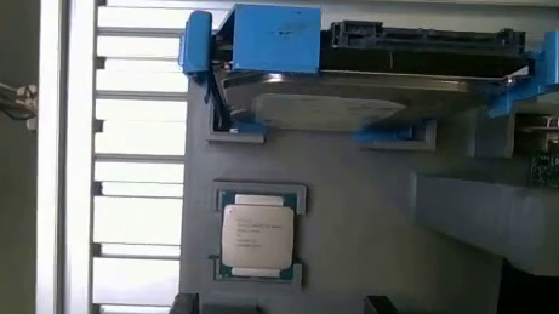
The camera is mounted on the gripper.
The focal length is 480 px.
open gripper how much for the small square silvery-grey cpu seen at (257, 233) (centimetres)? About 4.2 cm.
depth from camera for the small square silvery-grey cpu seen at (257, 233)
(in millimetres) About 284 mm.
